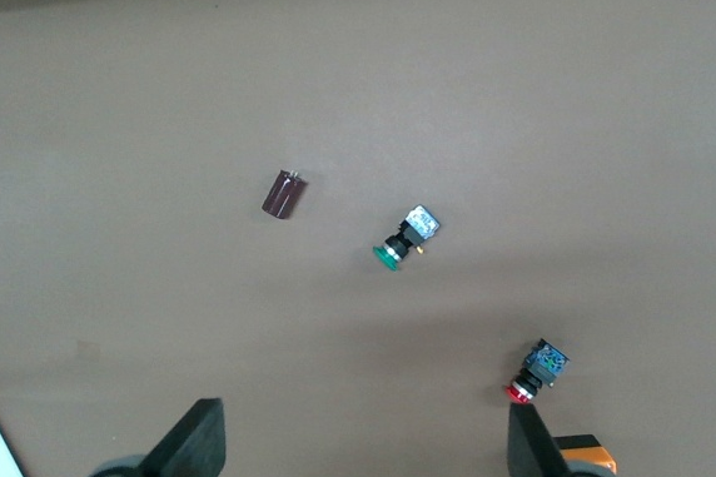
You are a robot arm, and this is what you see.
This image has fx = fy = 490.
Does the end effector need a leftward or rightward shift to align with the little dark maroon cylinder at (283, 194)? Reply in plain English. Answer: In this image, the little dark maroon cylinder at (283, 194) sits on the gripper's left.
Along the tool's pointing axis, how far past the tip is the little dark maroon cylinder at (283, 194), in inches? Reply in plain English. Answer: The along-axis distance from the fingertips to the little dark maroon cylinder at (283, 194) works out to 15.9 inches.
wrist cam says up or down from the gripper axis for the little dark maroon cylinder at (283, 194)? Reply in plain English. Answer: From the wrist cam's viewpoint, getting the tool on the little dark maroon cylinder at (283, 194) means going up.
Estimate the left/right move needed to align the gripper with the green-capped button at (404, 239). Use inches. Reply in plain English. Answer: To be in line with the green-capped button at (404, 239), the fingertips should slide 0.7 inches right.
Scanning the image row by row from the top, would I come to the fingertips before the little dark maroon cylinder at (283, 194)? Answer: No.
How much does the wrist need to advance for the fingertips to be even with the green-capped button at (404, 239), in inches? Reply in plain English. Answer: Moving straight along its axis, the tool tip reaches the level of the green-capped button at (404, 239) after 15.7 inches.
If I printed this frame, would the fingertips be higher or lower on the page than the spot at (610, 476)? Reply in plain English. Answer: In the frame, the fingertips appear higher than the spot at (610, 476).
